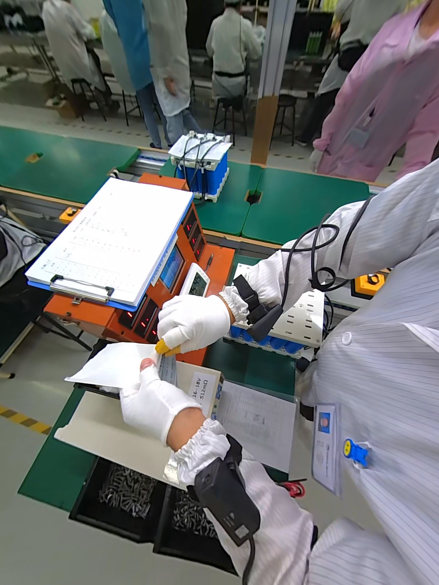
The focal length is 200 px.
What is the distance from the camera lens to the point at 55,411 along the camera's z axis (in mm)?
1313

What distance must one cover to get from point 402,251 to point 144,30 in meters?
2.06

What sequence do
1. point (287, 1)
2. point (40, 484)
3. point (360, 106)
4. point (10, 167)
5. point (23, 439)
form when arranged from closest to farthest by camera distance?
1. point (40, 484)
2. point (287, 1)
3. point (360, 106)
4. point (23, 439)
5. point (10, 167)

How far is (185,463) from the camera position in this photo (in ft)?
0.75

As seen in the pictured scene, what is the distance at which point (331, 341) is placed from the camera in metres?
0.35

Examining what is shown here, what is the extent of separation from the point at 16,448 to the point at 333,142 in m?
2.54

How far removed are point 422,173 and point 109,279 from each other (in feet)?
1.52

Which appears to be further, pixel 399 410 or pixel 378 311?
pixel 378 311

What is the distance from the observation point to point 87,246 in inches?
15.79

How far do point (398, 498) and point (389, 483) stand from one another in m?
0.01

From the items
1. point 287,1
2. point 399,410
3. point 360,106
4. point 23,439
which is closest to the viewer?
point 399,410

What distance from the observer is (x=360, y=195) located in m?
0.97

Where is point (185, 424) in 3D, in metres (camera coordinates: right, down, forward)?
(-0.041, 0.160, 0.243)

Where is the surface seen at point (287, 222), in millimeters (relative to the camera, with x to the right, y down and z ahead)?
(349, -358, 1022)

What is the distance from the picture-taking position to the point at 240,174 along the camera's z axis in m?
1.06

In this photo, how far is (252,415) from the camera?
52.4 cm

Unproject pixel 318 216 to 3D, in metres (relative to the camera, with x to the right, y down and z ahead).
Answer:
(0.511, -0.387, 1.019)

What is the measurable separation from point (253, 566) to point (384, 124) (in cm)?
152.7

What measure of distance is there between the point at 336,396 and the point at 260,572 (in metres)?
0.20

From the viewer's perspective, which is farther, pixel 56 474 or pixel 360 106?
pixel 360 106

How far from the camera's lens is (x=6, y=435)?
1160 millimetres

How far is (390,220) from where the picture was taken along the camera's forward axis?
0.25m

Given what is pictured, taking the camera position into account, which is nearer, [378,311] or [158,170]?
[378,311]
